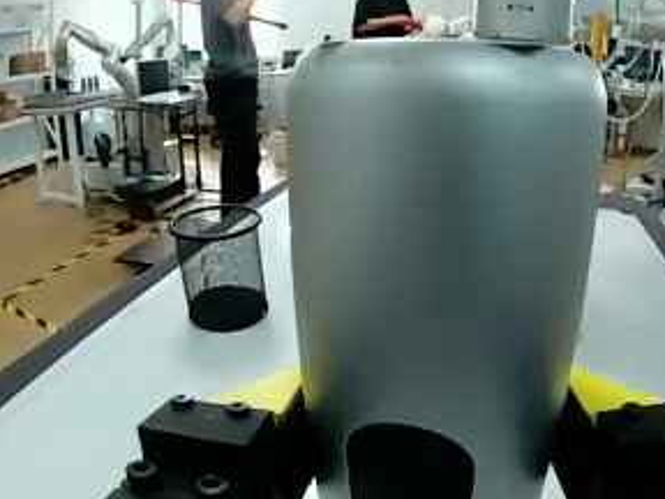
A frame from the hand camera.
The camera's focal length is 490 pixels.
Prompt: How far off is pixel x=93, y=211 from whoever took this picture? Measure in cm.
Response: ~326.2 cm

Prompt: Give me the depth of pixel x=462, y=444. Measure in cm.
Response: ~8.1 cm

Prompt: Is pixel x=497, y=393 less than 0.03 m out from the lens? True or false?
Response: false

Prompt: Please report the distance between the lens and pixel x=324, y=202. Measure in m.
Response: ~0.079 m

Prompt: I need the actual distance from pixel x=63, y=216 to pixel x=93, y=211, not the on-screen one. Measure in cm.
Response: ~24.8 cm

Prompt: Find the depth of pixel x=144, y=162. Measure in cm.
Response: ~299.3 cm

